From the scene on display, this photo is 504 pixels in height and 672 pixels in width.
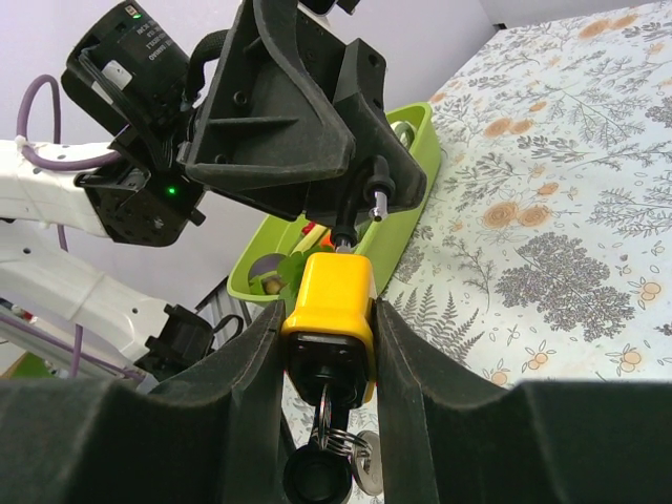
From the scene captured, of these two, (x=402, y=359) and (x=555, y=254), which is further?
(x=555, y=254)

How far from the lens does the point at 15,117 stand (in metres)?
0.613

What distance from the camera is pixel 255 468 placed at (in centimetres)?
8.7

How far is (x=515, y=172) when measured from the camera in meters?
0.493

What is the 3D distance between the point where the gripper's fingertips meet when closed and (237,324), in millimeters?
571

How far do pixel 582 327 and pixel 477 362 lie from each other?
0.291 ft

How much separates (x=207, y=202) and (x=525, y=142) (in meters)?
0.540

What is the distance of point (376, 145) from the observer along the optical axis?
17.5cm

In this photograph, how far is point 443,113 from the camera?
710mm

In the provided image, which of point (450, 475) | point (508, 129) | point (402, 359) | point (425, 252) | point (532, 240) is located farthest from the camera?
point (508, 129)

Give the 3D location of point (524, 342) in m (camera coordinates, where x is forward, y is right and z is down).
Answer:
(0.345, 0.158, 0.072)

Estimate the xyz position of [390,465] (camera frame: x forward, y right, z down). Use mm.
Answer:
(108, 14, 55)

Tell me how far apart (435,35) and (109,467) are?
91.7 centimetres

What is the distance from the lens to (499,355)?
0.353 meters

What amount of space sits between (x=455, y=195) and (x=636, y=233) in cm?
22.7

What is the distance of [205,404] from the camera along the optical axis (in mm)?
55

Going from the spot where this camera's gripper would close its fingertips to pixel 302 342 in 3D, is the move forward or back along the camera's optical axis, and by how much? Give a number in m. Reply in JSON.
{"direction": "back", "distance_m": 0.031}

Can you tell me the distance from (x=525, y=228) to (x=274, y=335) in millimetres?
384

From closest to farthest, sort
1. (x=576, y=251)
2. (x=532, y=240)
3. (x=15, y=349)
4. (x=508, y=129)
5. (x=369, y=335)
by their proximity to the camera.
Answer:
(x=369, y=335) → (x=576, y=251) → (x=532, y=240) → (x=508, y=129) → (x=15, y=349)

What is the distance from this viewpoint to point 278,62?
0.527 ft

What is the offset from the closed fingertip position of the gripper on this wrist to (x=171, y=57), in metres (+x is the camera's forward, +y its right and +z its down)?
(0.091, -0.095, -0.136)

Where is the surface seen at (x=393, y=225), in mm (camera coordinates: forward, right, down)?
(491, 67, -37)

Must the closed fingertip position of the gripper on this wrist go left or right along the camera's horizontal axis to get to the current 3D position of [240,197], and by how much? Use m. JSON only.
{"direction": "left", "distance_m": 0.044}

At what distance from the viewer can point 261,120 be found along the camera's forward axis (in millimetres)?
161

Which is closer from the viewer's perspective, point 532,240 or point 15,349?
point 532,240

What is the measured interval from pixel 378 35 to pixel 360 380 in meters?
0.787
